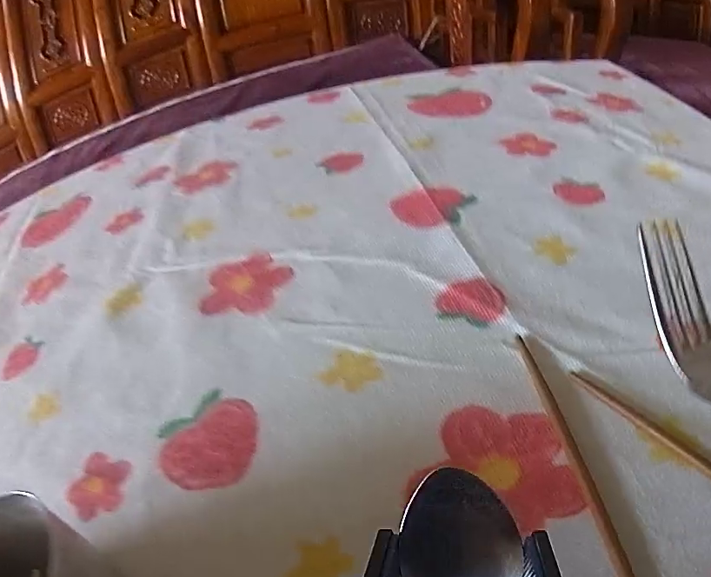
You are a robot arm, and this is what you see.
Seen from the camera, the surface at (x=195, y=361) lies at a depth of 26.7cm.
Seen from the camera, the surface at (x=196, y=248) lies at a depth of 34.9cm.
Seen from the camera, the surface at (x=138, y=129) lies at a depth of 95.7cm.
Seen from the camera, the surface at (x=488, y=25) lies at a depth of 75.7cm.
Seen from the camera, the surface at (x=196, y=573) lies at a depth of 17.8cm.
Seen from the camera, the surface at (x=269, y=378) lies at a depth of 24.8cm.
